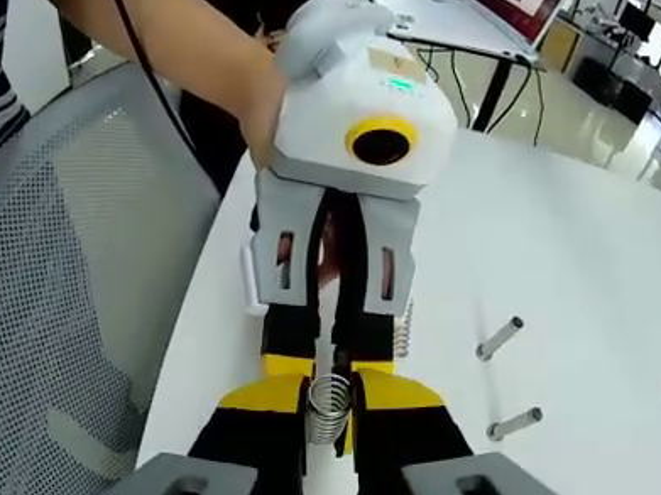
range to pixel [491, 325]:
31 cm
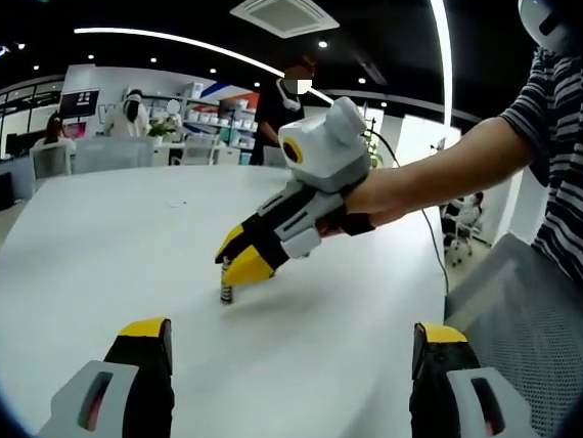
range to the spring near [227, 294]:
22 cm
